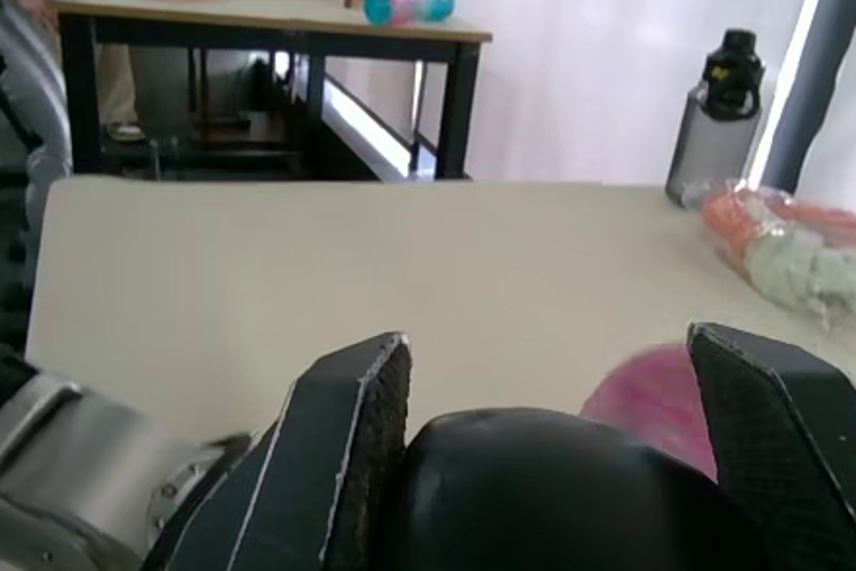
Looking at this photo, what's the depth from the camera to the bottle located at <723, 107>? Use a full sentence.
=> The bottle located at <723, 107> sits 881 millimetres from the camera.
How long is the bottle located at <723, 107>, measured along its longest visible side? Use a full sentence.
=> The longest side of the bottle located at <723, 107> is approximately 178 millimetres.
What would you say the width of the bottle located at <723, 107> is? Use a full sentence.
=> Measured across, the bottle located at <723, 107> comes to 83 millimetres.
